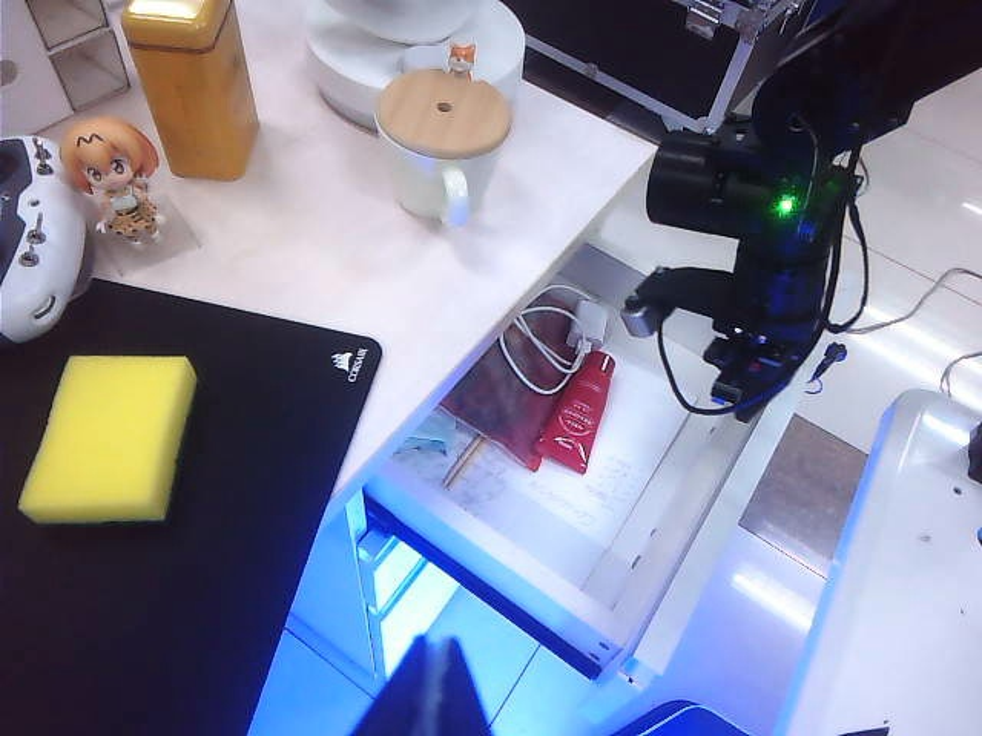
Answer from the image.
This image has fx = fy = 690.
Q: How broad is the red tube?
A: 4.7 centimeters
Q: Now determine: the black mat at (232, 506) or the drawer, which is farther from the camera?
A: The drawer
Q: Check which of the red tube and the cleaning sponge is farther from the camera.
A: The red tube
